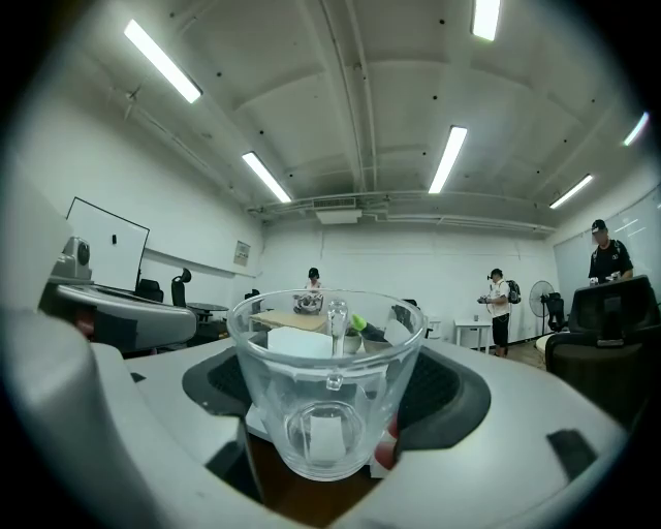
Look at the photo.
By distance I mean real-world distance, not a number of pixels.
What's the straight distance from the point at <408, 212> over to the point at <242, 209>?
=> 406.4 centimeters.
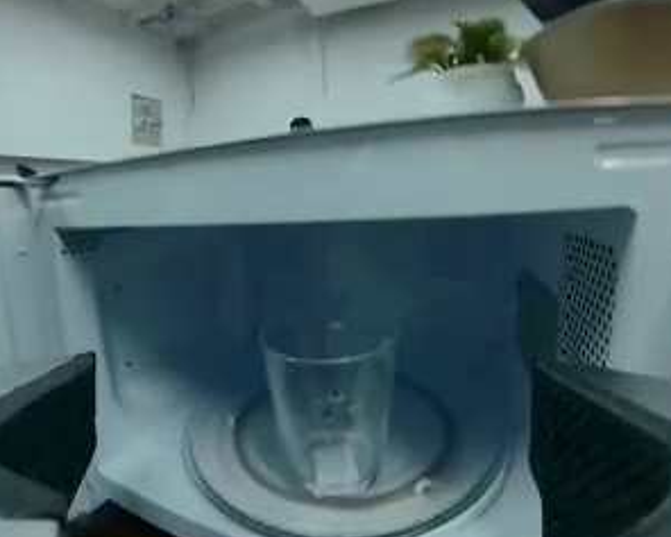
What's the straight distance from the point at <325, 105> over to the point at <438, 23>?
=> 141.2 centimeters.
